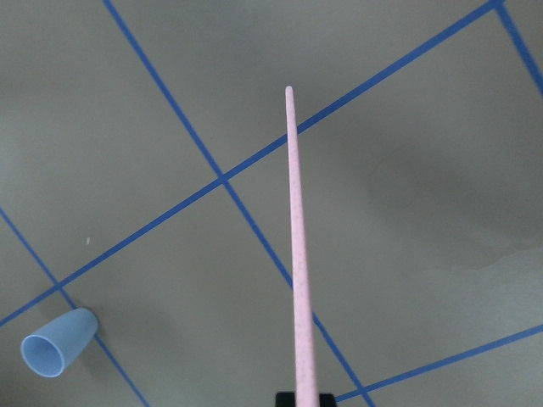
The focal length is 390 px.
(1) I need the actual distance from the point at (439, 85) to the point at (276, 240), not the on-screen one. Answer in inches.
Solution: 11.7 inches
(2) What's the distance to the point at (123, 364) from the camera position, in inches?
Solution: 28.6 inches
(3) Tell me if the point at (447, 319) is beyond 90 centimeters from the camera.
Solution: No
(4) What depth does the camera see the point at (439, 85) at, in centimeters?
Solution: 46.7 centimeters
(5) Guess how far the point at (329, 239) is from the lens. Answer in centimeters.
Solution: 55.7 centimeters
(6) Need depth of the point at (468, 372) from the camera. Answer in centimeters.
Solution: 56.2 centimeters
